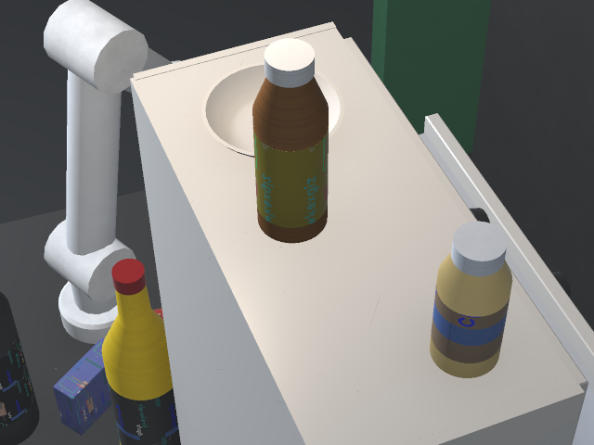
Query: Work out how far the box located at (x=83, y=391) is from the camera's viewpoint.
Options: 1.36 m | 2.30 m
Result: 1.36 m
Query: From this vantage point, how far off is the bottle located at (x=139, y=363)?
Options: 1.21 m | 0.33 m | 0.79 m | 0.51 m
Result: 1.21 m
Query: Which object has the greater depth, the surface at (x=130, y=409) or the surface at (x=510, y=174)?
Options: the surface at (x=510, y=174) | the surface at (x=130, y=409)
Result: the surface at (x=510, y=174)
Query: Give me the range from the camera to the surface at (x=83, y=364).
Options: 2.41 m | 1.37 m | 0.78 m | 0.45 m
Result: 1.37 m
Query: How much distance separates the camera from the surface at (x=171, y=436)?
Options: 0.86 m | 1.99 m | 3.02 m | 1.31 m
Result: 1.31 m
